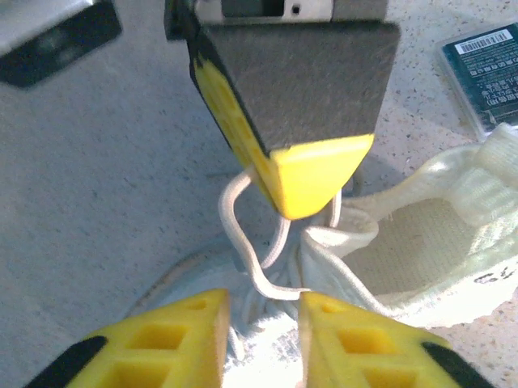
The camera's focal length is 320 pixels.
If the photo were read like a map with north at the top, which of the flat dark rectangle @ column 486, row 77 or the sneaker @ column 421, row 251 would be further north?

the flat dark rectangle

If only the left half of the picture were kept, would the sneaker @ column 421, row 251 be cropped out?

yes

